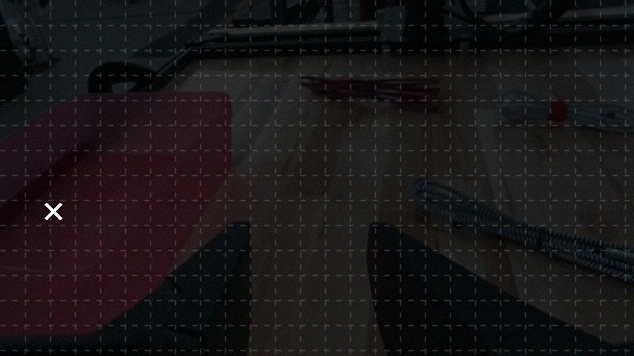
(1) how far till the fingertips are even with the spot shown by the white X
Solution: 28.3 centimetres
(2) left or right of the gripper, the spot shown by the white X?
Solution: left
